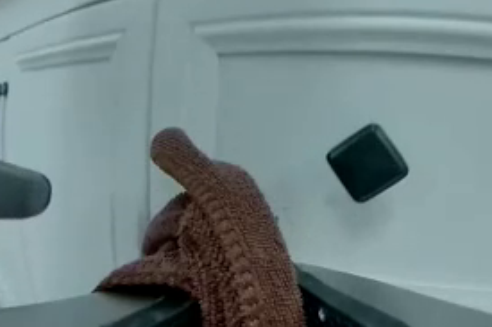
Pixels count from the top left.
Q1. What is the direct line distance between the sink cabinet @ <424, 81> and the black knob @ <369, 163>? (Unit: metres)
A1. About 0.050 m

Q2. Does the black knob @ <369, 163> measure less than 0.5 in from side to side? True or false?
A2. False

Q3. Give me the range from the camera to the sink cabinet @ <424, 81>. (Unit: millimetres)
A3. About 117 mm

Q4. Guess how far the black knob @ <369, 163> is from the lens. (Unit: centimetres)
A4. About 11.4 cm

